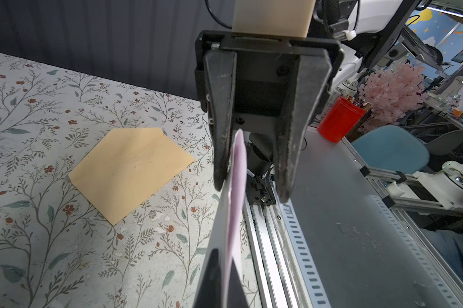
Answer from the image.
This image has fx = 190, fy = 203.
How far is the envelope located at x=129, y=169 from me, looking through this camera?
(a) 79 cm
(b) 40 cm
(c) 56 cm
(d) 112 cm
b
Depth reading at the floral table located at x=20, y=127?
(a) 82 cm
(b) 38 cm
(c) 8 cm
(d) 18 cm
b
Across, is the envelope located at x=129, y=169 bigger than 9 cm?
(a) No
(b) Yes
b
